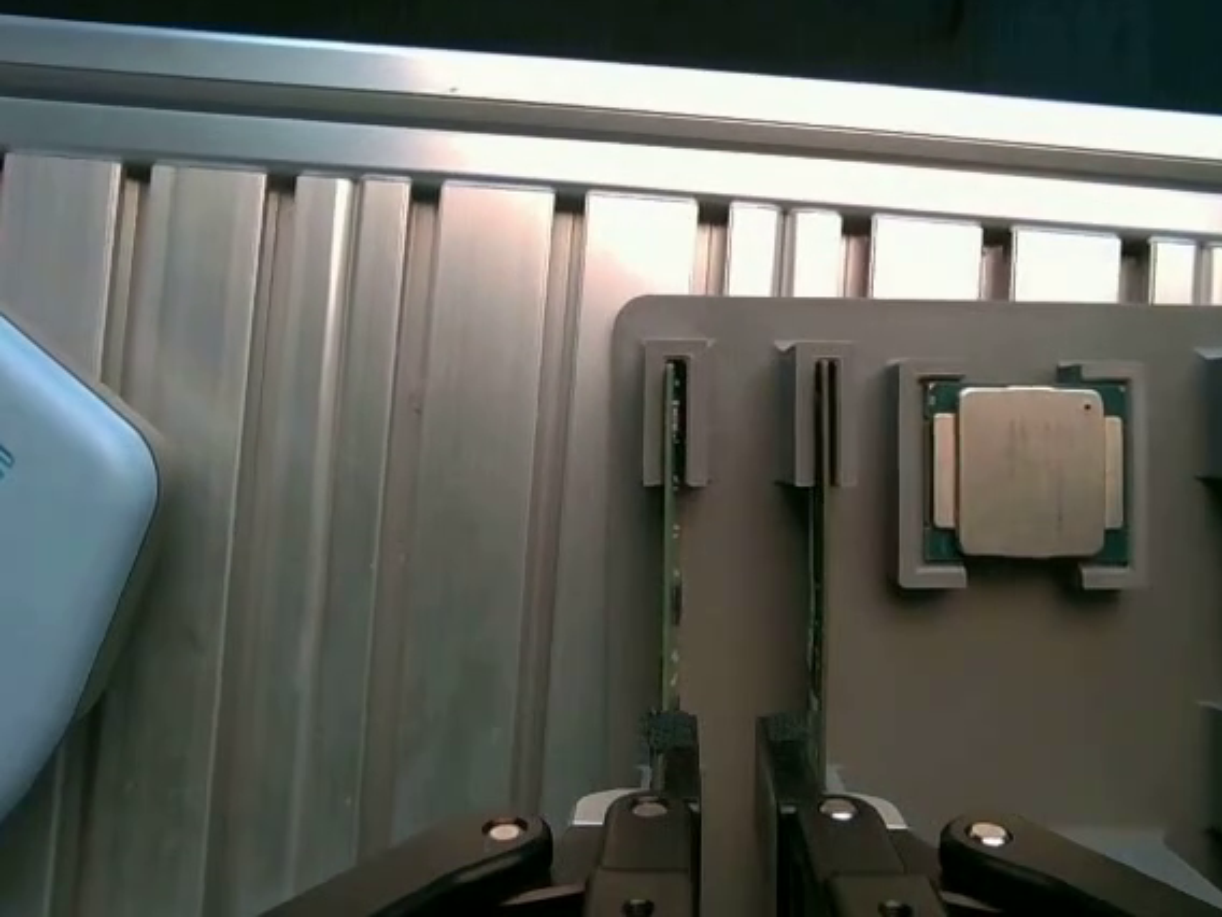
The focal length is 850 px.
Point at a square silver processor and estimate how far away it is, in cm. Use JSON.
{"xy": [1029, 442], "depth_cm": 21.3}
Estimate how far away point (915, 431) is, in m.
0.22
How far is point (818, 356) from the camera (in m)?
0.20
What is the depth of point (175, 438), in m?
0.23
